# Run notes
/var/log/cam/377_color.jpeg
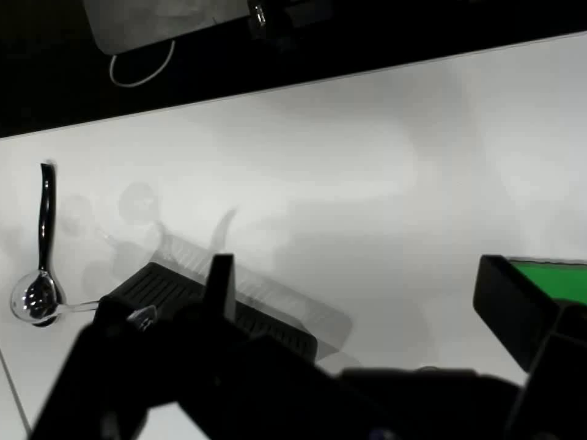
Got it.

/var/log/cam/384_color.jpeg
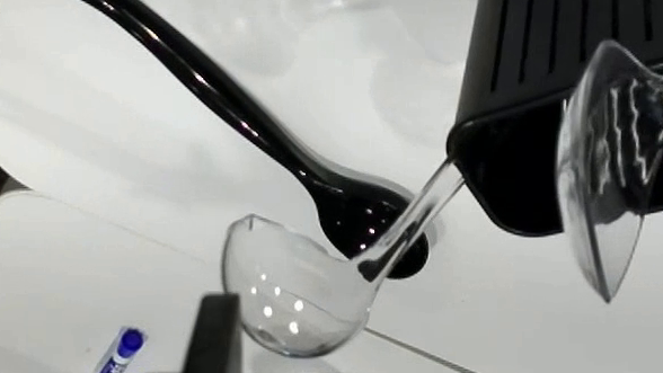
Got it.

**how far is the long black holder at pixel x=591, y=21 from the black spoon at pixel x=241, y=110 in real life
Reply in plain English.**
The distance is about 214 mm.

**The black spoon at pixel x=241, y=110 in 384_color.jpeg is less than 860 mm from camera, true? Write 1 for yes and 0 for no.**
1

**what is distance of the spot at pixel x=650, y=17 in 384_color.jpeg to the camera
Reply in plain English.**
Roughly 264 mm.

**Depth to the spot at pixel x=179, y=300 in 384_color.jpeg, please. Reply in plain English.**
About 635 mm from the camera.

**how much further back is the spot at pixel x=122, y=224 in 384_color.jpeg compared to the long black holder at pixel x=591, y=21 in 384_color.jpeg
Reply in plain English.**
It's 282 mm deeper.

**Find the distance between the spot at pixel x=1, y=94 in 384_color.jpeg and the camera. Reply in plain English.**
The spot at pixel x=1, y=94 in 384_color.jpeg sits about 477 mm away.

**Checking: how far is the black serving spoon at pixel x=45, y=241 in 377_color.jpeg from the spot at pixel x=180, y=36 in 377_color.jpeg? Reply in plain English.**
roughly 842 mm

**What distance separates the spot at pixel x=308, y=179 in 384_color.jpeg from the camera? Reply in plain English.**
That's 469 mm.

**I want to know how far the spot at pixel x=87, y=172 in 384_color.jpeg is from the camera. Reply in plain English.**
Looks like 519 mm.

